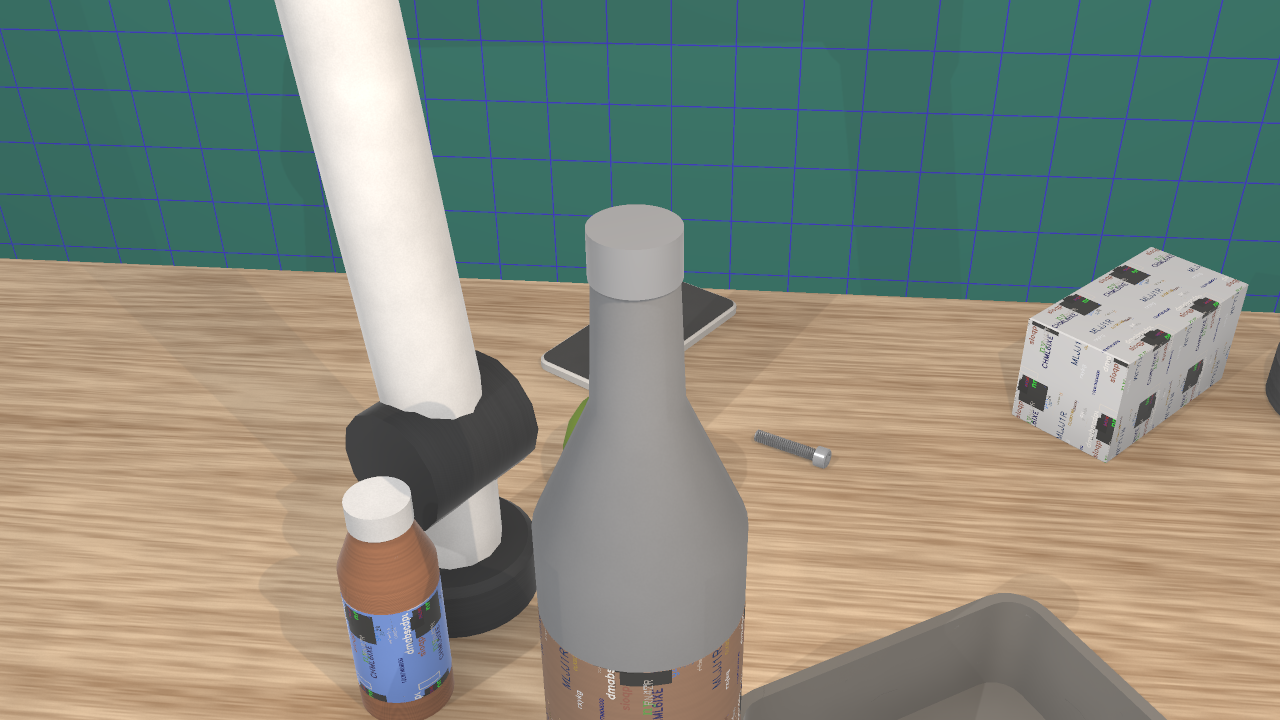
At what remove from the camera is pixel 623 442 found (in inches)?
15.93

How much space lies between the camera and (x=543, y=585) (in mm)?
438

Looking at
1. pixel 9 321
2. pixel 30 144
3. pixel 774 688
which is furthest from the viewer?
pixel 30 144

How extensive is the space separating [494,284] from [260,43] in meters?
0.346

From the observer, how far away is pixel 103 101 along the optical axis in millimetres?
1155

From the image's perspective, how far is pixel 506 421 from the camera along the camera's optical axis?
0.619 meters

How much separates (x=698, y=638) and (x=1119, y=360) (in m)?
0.405

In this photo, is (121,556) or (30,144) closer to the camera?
(121,556)

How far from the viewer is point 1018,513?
0.729m

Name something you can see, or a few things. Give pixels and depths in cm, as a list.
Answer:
- bolt (795, 448): 76.9 cm
- box (1127, 351): 73.6 cm

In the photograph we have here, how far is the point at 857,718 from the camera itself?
1.918ft

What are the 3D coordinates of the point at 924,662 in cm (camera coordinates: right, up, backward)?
(13.2, -14.0, -58.6)

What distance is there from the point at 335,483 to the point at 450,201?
46.7 centimetres

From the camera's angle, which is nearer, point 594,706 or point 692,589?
point 692,589

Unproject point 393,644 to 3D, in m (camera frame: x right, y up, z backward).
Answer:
(-0.112, -0.130, -0.577)

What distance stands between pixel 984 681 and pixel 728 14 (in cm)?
62.5

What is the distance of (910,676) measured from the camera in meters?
0.587

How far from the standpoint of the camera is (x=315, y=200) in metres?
1.188
